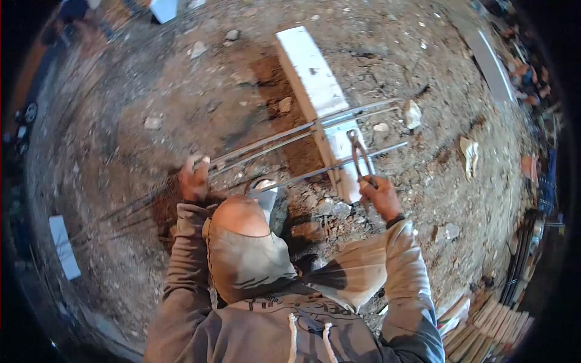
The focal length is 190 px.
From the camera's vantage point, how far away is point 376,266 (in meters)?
0.441

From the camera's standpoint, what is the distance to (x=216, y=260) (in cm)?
27.1

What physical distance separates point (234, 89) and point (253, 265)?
69.2 cm

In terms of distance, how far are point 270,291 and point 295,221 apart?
35.4 cm

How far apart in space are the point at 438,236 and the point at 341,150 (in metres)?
0.771

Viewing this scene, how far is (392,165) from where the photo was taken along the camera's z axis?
0.703 metres

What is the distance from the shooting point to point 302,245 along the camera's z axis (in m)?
0.700

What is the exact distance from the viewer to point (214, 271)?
289mm

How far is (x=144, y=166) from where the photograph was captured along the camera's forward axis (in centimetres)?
72.1

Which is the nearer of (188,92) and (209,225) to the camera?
(209,225)

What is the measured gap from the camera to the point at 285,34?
48.7 centimetres

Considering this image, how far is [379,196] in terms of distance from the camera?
389mm

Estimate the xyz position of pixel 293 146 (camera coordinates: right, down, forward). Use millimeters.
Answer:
(30, -115, 707)

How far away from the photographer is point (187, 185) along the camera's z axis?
0.358 m

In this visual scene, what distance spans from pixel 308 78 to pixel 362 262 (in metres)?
0.561

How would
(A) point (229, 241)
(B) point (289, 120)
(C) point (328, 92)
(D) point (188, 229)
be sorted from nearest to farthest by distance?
(A) point (229, 241), (D) point (188, 229), (C) point (328, 92), (B) point (289, 120)

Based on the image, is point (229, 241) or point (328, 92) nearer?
point (229, 241)

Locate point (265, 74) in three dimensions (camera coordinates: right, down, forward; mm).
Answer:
(-86, -435, 705)

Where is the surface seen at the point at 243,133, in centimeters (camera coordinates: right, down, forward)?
(-16.6, -17.2, 71.4)

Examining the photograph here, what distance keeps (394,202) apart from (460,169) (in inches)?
30.53

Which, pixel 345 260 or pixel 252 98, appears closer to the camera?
pixel 345 260

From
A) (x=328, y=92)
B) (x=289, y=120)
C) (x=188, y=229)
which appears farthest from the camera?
(x=289, y=120)

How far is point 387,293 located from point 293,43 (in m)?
0.734
